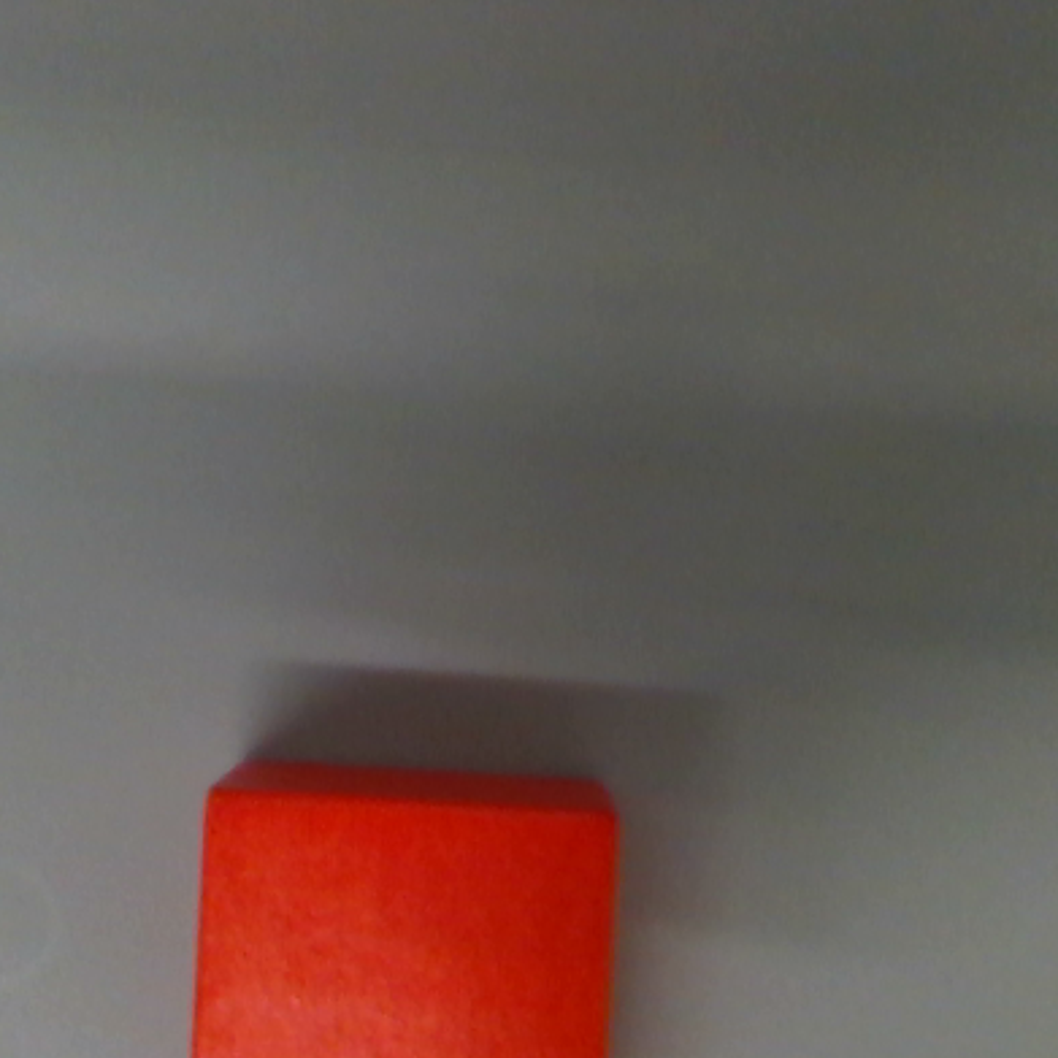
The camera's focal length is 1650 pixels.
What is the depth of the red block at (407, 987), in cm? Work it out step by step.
Actual size ≈ 4.4 cm
Edges: (199, 977), (607, 998)
Size in the image = sqrt((607 - 199)^2 + (998 - 977)^2) = 409 px
Distance from the camera = focal length * actual size / size in the image = 1650 * 4.4 / 409 = 17.8 cm
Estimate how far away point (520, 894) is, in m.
0.18
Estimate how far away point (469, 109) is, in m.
0.20
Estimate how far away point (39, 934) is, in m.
0.20
